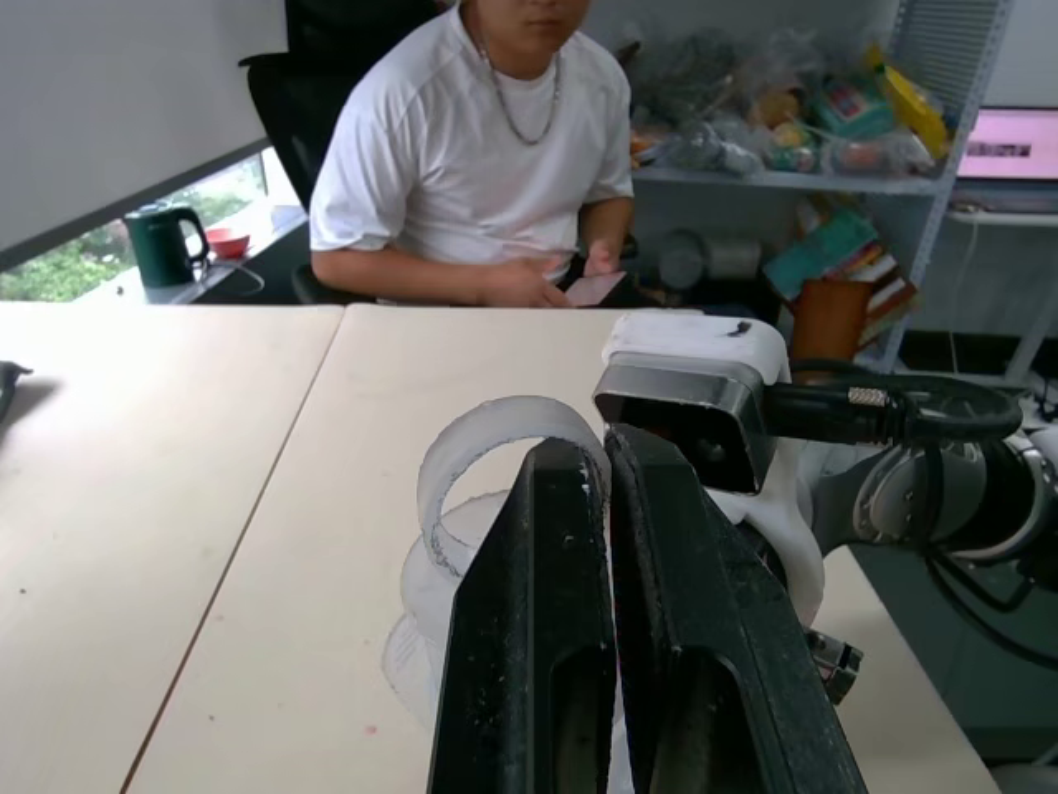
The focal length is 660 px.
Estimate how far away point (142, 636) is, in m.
0.352
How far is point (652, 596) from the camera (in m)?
0.065
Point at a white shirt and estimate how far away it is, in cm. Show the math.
Position in the image: (427, 172)
Edges: (465, 262), (483, 61)
Size in the image = sqrt((483 - 465)^2 + (262 - 61)^2) = 202 px
True size ≈ 28.6 cm
Distance from the camera = focal length * true size / size in the image = 660 * 28.6 / 202 = 93.4 cm
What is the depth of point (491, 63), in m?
0.933
